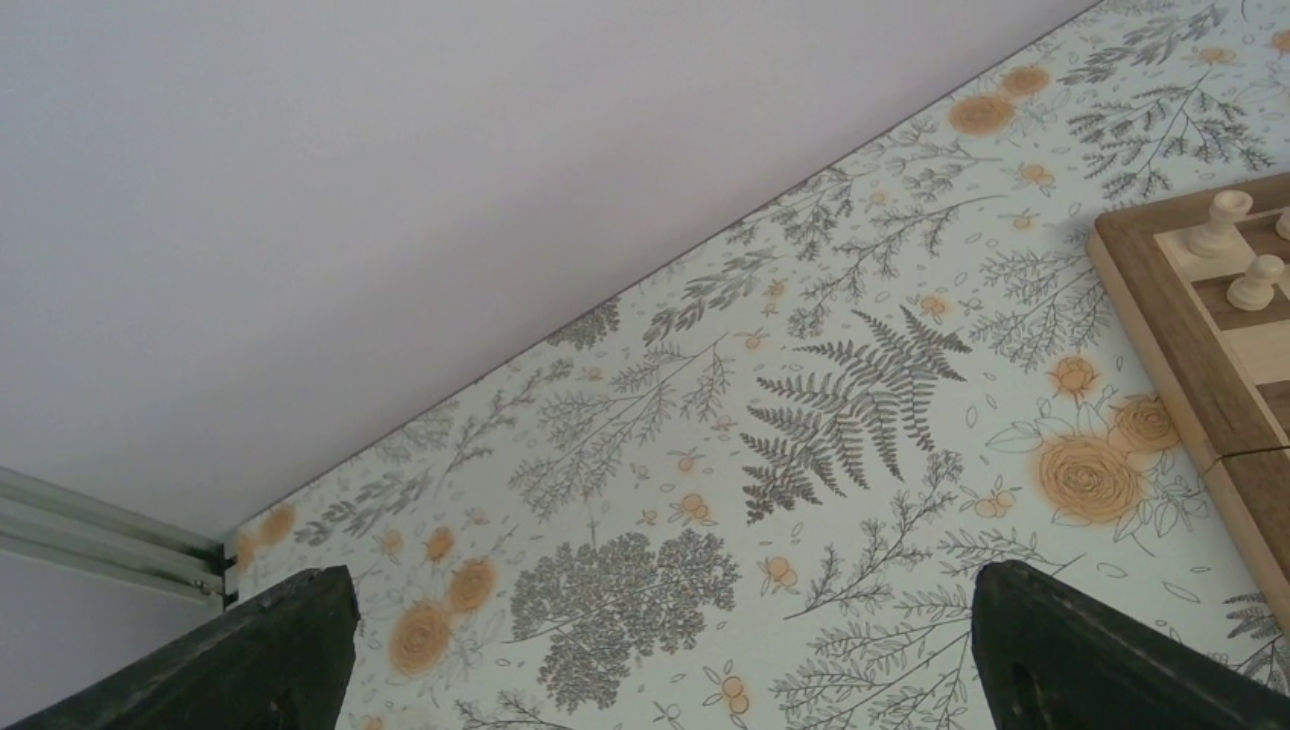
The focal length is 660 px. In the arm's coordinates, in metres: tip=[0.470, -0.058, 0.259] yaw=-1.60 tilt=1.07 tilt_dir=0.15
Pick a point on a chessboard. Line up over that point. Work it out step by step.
Chessboard: at (1211, 345)
Spot straight below the gripper: below the image
Error right in the image ≈ 0.195 m
Error up in the image ≈ 0.153 m
Image right, in the arm's axes = (cos(yaw), sin(yaw)) = (cos(-1.60), sin(-1.60)) = (-0.029, -1.000)
Image up, in the arm's axes = (-sin(yaw), cos(yaw)) = (1.000, -0.029)
Move = error right * image right + error up * image up = 0.195 * (-0.029, -1.000) + 0.153 * (1.000, -0.029) = (0.147, -0.199) m
Target = tip + move = (0.470, -0.058) + (0.147, -0.199) = (0.617, -0.257) m
Distance to move = sqrt(0.147^2 + (-0.199)^2) = 0.247 m
Lined up before the move (within 0.02 m)? 0.247 >= 0.02, so no
